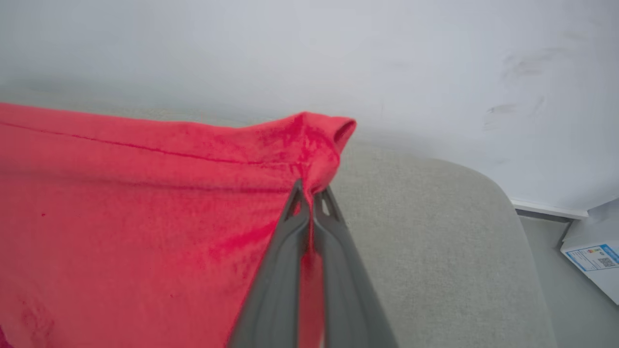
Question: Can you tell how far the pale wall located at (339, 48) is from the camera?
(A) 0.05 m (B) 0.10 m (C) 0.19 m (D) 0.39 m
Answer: (D)

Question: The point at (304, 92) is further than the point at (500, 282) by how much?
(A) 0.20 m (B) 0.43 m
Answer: (A)

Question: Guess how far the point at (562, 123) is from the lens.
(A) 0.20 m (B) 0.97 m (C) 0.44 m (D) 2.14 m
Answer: (C)

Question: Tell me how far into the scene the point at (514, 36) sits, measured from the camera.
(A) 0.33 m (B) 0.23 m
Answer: (A)

